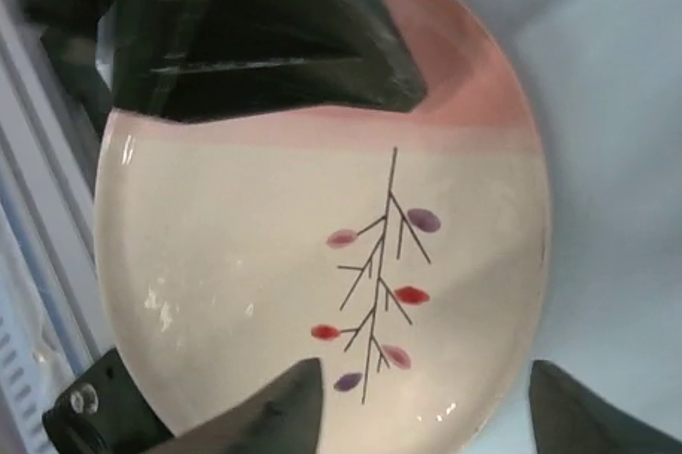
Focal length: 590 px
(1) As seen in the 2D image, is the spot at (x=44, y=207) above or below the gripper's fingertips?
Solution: In the 2D image, the spot at (x=44, y=207) is above the gripper's fingertips.
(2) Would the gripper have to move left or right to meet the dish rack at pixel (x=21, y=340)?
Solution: Left, as far as I can tell.
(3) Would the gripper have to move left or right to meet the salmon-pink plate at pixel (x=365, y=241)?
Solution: Left, as far as I can tell.
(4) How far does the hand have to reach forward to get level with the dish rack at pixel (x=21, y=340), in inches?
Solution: 4.1in along the approach axis.
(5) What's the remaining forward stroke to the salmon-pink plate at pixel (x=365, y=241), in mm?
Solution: 69mm ahead.
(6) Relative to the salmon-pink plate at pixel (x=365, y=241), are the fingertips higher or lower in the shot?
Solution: In the shot, the fingertips appear lower than the salmon-pink plate at pixel (x=365, y=241).
